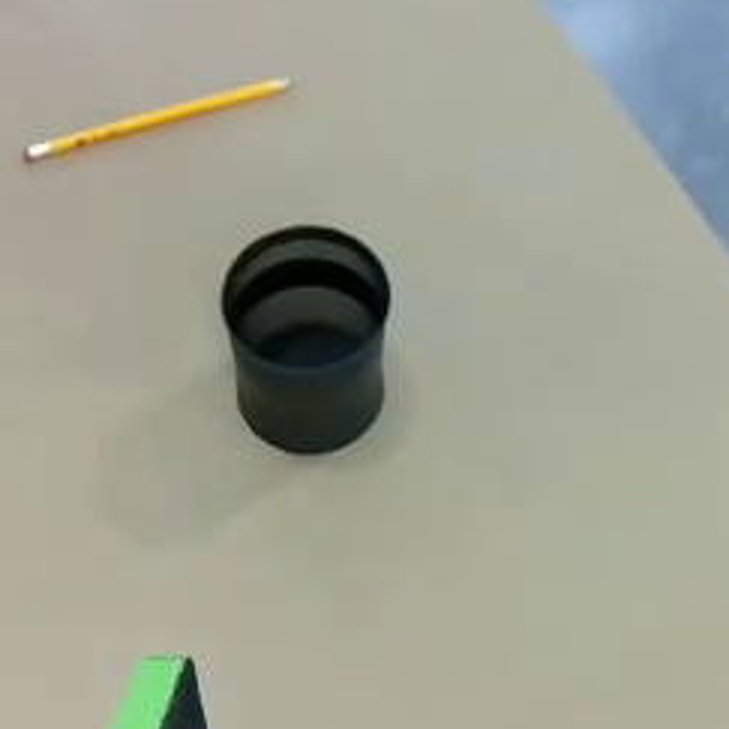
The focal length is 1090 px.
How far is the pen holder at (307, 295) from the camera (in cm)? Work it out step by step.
Physical size ≈ 12.1 cm
Edge pixels: (306, 226), (306, 454)
Size in the image = 454 − 226 = 228 px
Distance = focal length × physical size ÷ size in the image = 1090 × 12.1 ÷ 228 = 57.8 cm
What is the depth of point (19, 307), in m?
0.609
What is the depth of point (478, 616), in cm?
55.3
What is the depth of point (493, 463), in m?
0.594
